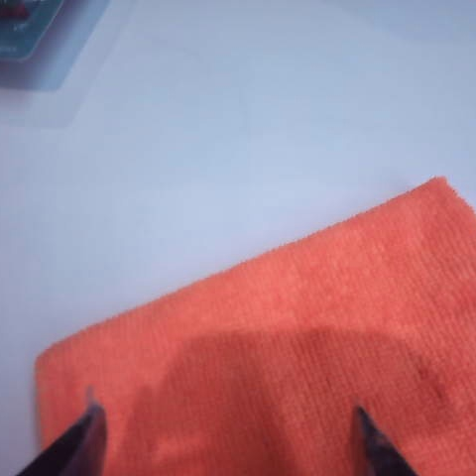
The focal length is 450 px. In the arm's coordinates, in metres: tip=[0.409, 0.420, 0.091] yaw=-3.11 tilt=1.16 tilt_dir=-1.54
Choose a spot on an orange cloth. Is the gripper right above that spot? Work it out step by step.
Orange cloth: at (398, 312)
Going straight down, the gripper lands at: (238, 447)
Offset right in the picture ≈ 0.050 m
Offset up in the picture ≈ 0.040 m
Picture right, in the arm's axes = (cos(yaw), sin(yaw)) = (cos(-3.11), sin(-3.11)) = (-1.000, -0.032)
Picture up, in the arm's axes = (-sin(yaw), cos(yaw)) = (0.032, -1.000)
Move = offset right × picture right + offset up × picture up = 0.050 × (-1.000, -0.032) + 0.040 × (0.032, -1.000) = (-0.049, -0.042) m
Target = tip + move = (0.409, 0.420) + (-0.049, -0.042) = (0.360, 0.378) m
Length of the move = √((-0.049)² + (-0.042)²) = 0.065 m
Lined up (within 0.02 m)? 0.065 ≥ 0.02, so no
